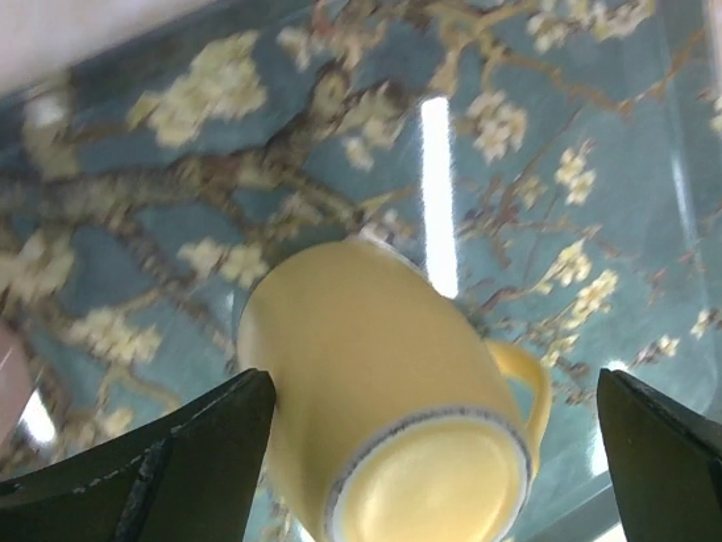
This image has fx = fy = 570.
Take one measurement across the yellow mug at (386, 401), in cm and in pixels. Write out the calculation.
True size ≈ 7.3 cm
Edge pixels: (298, 519), (456, 310)
Size in pixels = √((456 - 298)² + (519 - 310)²) = 262 px
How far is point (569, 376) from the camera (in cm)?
28.5
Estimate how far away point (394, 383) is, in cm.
13.6
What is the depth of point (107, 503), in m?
0.07
